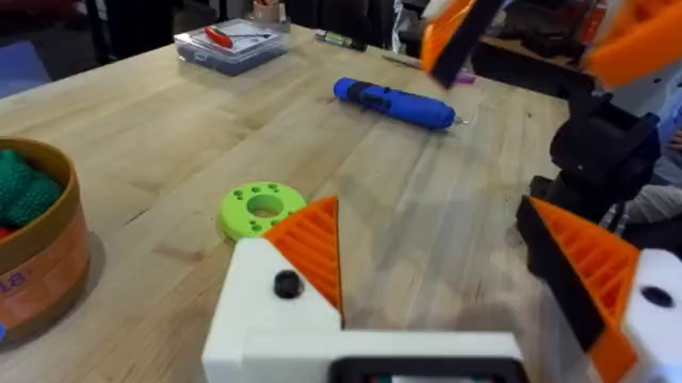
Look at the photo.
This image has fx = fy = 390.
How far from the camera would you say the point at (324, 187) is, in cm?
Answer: about 47.3 cm
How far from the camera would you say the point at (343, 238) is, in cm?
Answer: about 40.8 cm
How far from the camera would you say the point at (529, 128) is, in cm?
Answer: about 69.7 cm
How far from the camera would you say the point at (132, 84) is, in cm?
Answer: about 61.1 cm
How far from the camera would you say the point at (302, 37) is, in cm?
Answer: about 91.8 cm
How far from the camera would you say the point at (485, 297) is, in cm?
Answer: about 37.2 cm
